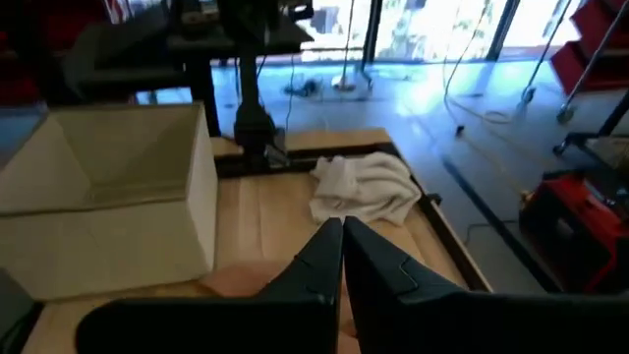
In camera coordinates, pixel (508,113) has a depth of 297.7 cm.
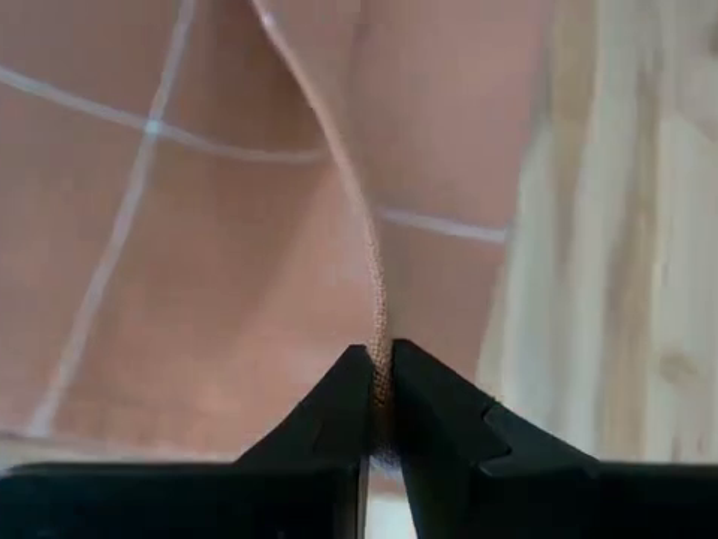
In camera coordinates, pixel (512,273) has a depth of 28.2 cm.
